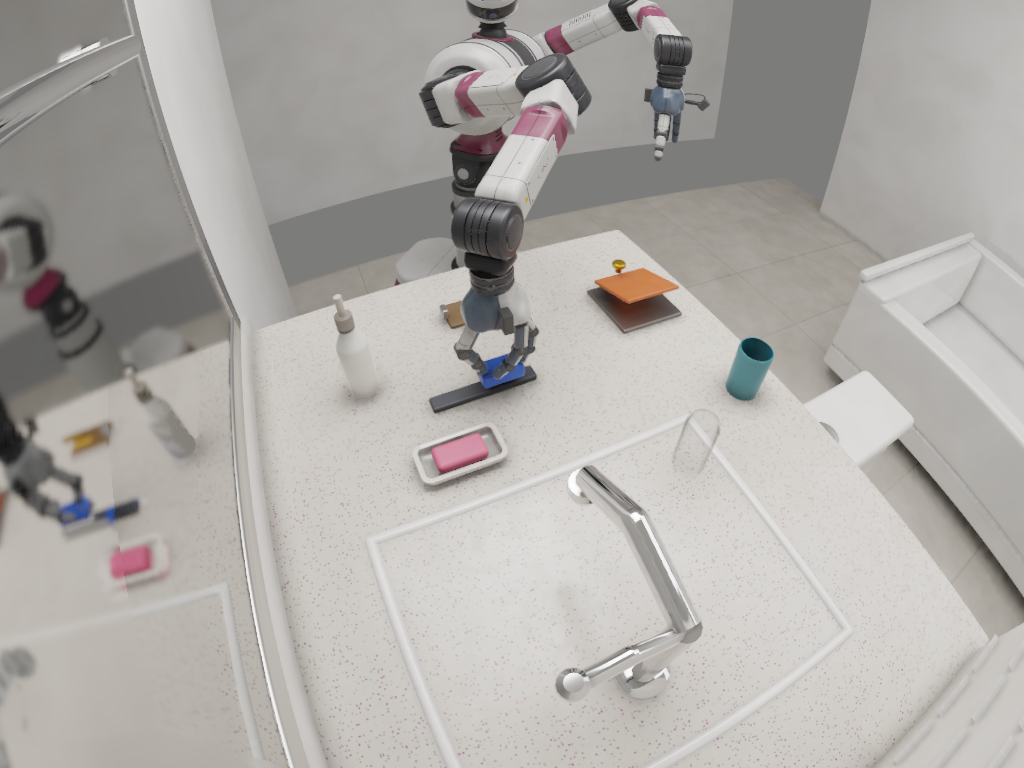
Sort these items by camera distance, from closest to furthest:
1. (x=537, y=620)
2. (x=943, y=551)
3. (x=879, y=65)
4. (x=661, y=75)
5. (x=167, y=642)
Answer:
(x=167, y=642) < (x=537, y=620) < (x=661, y=75) < (x=943, y=551) < (x=879, y=65)

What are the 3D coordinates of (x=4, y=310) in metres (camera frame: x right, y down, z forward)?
(-0.257, -0.037, 0.168)

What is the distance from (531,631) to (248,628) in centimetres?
32.7

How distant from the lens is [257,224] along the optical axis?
1.449m

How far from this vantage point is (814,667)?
0.498 metres

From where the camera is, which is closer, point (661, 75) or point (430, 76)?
point (661, 75)

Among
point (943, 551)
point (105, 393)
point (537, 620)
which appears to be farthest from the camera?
point (943, 551)

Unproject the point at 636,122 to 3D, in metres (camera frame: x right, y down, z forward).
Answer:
(0.981, -2.060, 3.618)

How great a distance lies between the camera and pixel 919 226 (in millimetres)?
2325

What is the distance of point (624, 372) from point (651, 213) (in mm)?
2417

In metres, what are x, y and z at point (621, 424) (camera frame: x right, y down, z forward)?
(0.169, 0.062, 0.779)

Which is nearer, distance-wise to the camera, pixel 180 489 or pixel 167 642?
pixel 167 642

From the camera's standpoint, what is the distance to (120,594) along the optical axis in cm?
21.1

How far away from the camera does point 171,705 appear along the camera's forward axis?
0.208 metres

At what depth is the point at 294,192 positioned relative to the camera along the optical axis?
296.4cm

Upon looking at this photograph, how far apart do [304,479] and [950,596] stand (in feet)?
3.282

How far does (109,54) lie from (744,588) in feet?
2.767

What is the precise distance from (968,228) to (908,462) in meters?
1.579

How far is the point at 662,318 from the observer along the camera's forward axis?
3.075 ft

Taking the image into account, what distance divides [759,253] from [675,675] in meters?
2.694

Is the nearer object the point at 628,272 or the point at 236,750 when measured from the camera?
the point at 236,750

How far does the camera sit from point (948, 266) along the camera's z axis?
172.8cm

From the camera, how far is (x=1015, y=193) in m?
1.637
